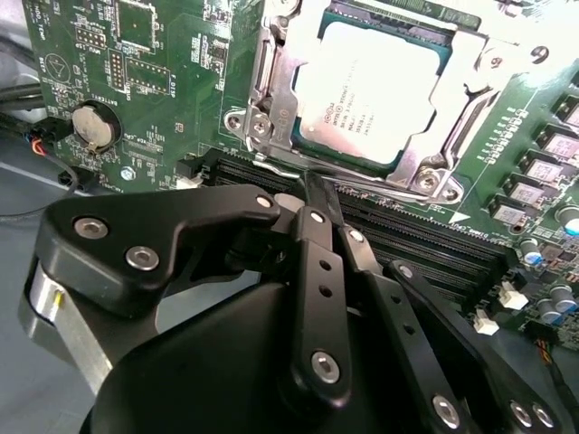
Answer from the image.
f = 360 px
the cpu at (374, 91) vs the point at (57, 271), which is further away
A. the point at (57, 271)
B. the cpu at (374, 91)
B
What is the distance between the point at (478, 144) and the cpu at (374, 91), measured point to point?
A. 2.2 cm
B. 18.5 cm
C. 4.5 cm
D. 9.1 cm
C
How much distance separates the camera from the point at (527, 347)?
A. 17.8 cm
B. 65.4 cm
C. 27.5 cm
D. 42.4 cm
A
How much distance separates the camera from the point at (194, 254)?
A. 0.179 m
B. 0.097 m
B
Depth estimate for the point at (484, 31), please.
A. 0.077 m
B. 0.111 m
B
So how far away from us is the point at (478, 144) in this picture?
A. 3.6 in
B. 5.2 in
B
